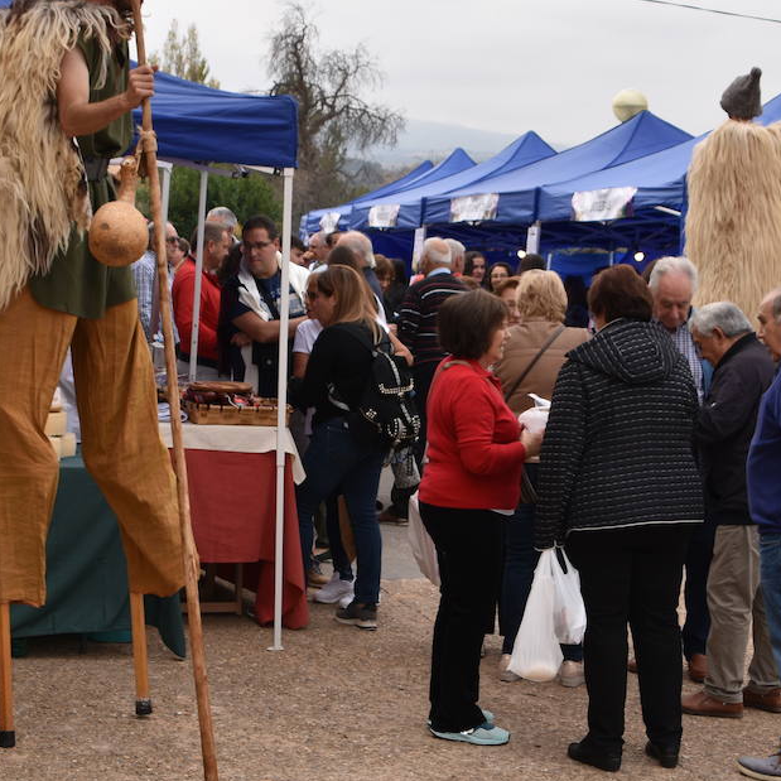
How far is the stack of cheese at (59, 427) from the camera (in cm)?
548.4
